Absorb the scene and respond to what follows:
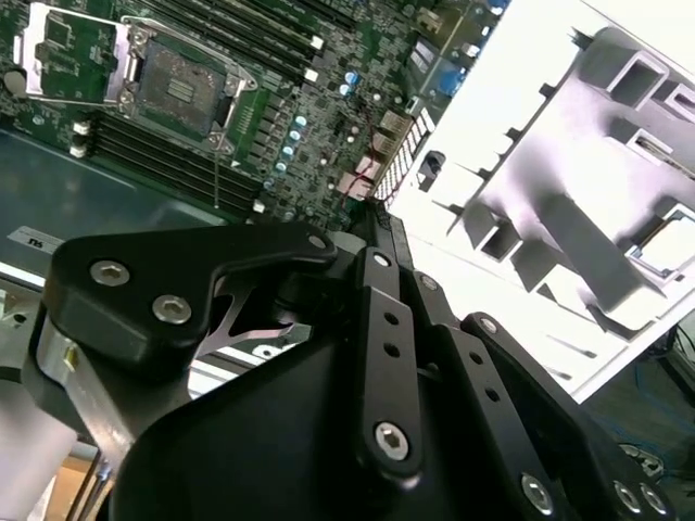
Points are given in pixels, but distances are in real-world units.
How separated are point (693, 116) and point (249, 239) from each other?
14.29 inches

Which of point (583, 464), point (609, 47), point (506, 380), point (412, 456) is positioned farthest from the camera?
point (609, 47)

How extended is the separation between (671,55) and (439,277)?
252 mm

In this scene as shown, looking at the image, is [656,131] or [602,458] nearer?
[602,458]

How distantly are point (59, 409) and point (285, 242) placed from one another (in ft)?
0.193

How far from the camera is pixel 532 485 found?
6.7cm

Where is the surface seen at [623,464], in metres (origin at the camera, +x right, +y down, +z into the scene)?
(0.057, 0.042, 0.087)

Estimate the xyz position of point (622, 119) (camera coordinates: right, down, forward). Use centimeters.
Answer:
(21.9, -10.9, 33.7)

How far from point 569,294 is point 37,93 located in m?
0.476

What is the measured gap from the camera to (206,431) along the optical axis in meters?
0.061

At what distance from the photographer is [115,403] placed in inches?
2.66

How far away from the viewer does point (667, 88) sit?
1.012 ft

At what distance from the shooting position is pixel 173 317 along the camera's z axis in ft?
0.242

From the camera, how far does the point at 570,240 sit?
34.1 cm

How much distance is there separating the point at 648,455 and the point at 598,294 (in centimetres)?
213.2

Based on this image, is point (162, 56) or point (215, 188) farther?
point (215, 188)

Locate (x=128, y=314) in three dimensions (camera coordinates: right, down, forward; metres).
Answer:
(-0.036, 0.009, 0.070)

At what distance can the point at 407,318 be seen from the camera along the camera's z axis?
0.100 m

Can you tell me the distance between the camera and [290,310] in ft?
0.365

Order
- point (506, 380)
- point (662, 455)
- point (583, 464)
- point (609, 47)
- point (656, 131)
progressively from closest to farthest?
1. point (583, 464)
2. point (506, 380)
3. point (609, 47)
4. point (656, 131)
5. point (662, 455)

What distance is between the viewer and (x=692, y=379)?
42.31 inches

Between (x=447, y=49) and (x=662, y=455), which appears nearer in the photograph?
(x=447, y=49)

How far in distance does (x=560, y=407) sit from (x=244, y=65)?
0.306m
